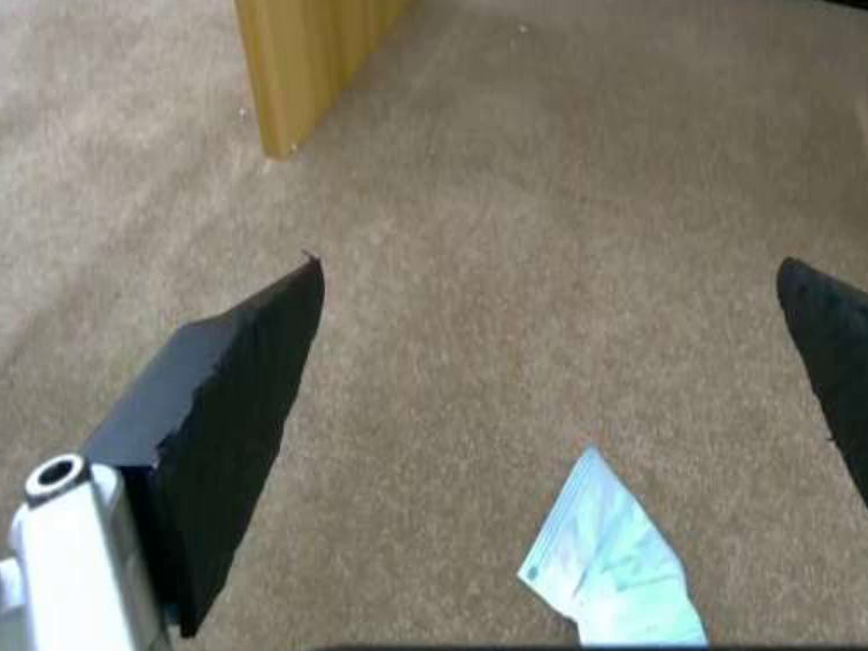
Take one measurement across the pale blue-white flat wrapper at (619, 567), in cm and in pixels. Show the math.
Real span ~ 7.8 cm
Endpoints: (561, 615), (661, 534)
Span in the image = sqrt((661 - 561)**2 + (615 - 534)**2) = 129 px
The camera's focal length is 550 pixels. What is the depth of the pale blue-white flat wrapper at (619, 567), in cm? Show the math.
Distance = focal length * real span / span in the image = 550 * 7.8 / 129 = 33.3 cm
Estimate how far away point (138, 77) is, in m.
0.652
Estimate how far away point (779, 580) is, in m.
0.373
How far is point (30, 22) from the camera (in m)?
0.705
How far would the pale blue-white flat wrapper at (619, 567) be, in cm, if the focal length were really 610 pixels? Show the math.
Distance = focal length * real span / span in the image = 610 * 7.8 / 129 = 36.9 cm
